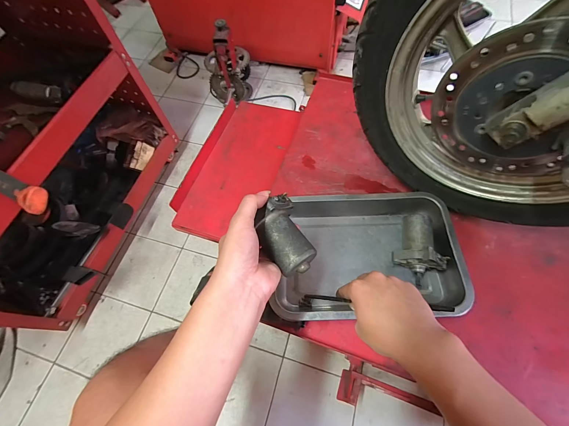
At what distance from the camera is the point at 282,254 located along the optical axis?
0.314 m

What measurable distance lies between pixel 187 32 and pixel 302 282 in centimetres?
124.4

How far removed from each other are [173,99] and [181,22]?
0.325 m

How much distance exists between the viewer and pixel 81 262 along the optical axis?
0.751m

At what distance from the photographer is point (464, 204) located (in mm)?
465

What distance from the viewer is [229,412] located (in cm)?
67.7

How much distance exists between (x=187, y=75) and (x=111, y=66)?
608mm

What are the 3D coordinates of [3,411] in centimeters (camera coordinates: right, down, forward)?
(-72.7, 51.4, 70.6)

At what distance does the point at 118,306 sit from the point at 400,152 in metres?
0.848

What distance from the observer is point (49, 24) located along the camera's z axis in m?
0.700

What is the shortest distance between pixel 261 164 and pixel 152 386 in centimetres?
45.1

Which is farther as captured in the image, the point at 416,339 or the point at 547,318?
the point at 547,318

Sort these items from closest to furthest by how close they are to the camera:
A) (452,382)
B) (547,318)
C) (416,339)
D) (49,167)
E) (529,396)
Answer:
(452,382)
(416,339)
(529,396)
(547,318)
(49,167)

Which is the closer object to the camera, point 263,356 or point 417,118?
point 417,118

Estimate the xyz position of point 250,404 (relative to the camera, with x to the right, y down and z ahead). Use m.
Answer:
(-0.085, 0.476, 0.679)

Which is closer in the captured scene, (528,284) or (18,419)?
(528,284)

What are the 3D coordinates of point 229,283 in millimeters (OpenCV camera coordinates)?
(-52, 67, 257)

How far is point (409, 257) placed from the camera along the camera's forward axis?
439 mm

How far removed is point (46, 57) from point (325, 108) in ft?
2.437

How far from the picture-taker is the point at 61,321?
2.294ft

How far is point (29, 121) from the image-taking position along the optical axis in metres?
0.659

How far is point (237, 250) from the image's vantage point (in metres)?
0.270

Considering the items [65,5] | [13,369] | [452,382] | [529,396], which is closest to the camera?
[452,382]
